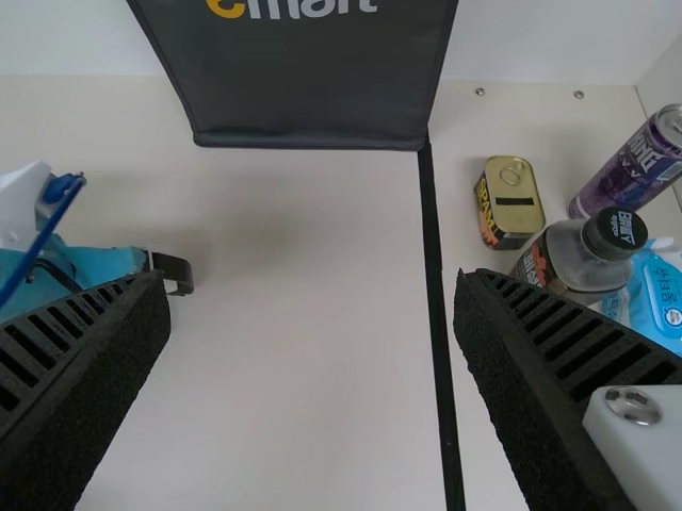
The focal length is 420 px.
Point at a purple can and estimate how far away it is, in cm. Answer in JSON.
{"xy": [634, 160], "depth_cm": 40.6}
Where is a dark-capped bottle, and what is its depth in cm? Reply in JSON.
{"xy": [585, 257], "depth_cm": 34.1}
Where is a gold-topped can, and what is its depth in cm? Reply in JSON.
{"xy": [510, 203], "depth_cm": 46.5}
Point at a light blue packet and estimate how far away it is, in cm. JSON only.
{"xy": [661, 298], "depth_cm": 37.4}
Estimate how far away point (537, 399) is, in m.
0.069
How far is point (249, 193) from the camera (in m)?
0.513
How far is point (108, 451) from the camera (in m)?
0.392
